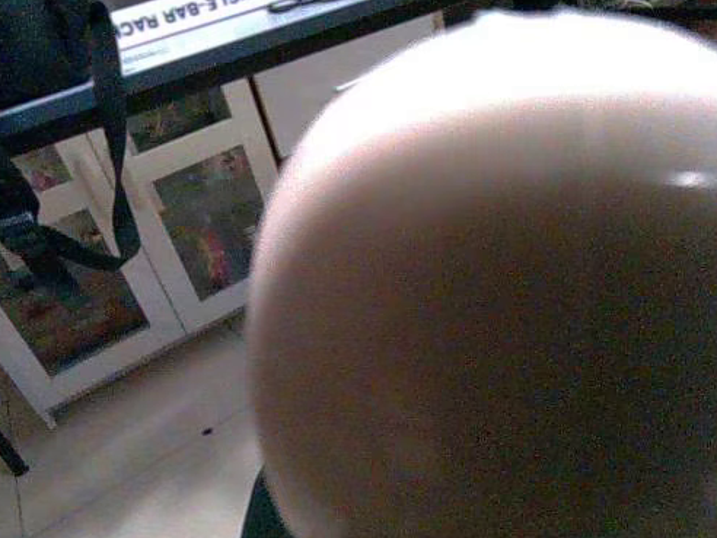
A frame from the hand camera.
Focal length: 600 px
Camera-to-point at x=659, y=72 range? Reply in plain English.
The depth is 6.2 cm.

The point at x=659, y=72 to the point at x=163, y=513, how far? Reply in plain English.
Just about 99.9 cm.

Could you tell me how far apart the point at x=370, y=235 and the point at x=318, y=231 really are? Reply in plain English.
Approximately 0.7 cm.

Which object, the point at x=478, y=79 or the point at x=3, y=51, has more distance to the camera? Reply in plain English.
The more distant is the point at x=3, y=51.

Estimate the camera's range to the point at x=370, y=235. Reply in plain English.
6.1 cm or so.

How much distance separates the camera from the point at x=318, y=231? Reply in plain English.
6.5 cm from the camera.

